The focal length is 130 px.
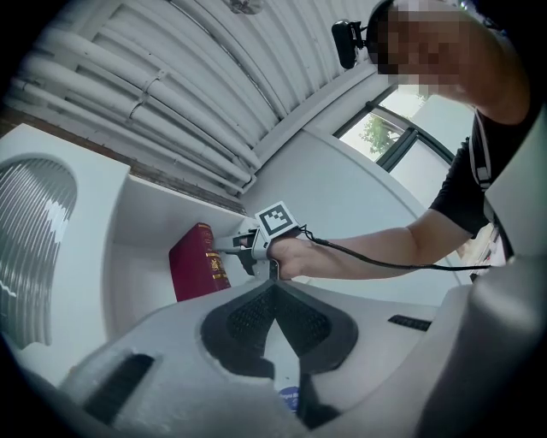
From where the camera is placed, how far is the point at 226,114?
95.6 cm

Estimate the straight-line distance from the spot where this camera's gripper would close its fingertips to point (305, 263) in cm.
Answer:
13.5

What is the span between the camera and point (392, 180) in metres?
0.743

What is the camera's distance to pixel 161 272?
12.08 inches

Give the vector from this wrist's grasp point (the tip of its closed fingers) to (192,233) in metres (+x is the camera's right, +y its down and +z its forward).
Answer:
(-0.245, -0.002, 0.229)

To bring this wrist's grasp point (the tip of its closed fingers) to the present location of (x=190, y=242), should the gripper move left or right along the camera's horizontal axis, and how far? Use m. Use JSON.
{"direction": "left", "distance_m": 0.250}

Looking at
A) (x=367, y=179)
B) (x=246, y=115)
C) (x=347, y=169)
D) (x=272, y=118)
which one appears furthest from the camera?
(x=272, y=118)

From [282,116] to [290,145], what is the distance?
361 mm

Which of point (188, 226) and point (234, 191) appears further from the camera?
point (234, 191)

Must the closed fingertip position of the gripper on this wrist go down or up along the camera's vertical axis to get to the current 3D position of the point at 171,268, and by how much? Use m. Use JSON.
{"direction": "down", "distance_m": 0.111}

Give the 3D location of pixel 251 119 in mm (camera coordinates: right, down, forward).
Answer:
(-228, -992, 1126)

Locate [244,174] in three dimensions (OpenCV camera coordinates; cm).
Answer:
(-26.6, -36.8, 109.8)

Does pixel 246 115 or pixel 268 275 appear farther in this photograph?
pixel 246 115

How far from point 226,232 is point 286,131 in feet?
3.959

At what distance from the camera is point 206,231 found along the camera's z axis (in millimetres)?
351

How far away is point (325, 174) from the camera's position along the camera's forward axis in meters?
1.033

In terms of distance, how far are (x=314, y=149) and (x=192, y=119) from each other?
1039 millimetres

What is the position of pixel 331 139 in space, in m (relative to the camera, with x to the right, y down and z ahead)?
(0.538, -0.731, 1.054)

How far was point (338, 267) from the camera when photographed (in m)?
0.215

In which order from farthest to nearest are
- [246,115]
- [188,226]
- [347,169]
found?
[246,115], [347,169], [188,226]

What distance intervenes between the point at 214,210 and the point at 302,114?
138.4cm

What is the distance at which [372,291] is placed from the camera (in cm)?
68.0

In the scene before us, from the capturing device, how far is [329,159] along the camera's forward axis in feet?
3.423

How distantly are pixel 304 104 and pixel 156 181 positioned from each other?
1570mm

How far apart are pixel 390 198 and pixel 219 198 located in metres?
1.393

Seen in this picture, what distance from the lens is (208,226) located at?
0.373 m

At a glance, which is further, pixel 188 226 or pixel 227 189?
pixel 227 189
